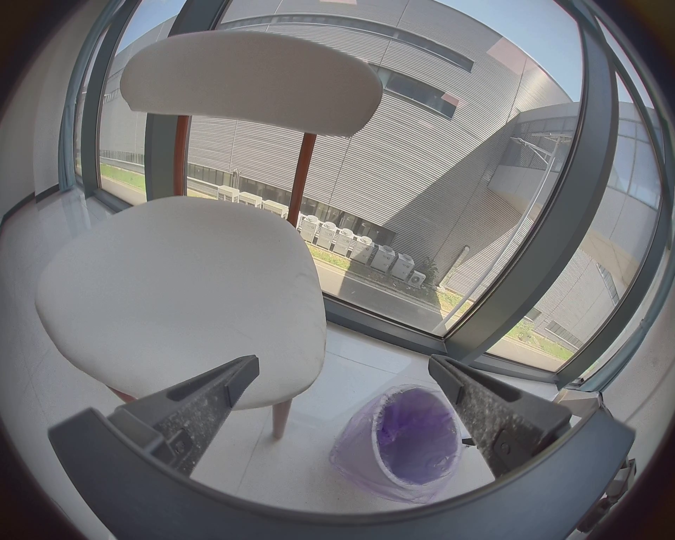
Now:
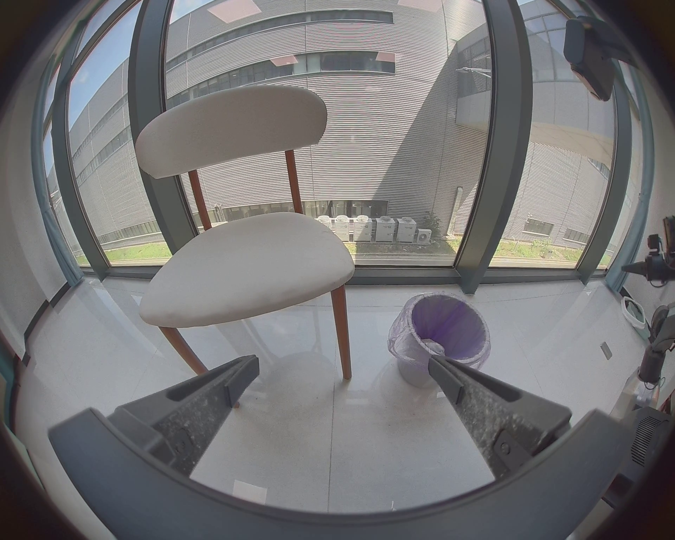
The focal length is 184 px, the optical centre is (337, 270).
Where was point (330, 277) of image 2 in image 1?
[266, 390]
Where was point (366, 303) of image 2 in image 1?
[333, 350]
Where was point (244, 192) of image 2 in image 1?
[247, 169]
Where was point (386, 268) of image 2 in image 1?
[371, 315]
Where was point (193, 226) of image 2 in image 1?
[182, 183]
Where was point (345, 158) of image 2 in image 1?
[376, 176]
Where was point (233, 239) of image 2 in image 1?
[176, 229]
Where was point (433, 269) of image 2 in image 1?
[421, 335]
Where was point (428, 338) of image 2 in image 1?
[387, 424]
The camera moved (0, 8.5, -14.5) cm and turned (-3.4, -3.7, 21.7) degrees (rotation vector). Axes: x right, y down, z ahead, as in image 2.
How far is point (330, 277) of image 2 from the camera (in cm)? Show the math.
Same point in image 1: (266, 390)
Lens distortion: too large to triangulate
Depth by eye ≈ 27.0 cm
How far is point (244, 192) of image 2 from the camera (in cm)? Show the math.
Same point in image 1: (247, 169)
Lens distortion: too large to triangulate
Depth by eye ≈ 74.1 cm
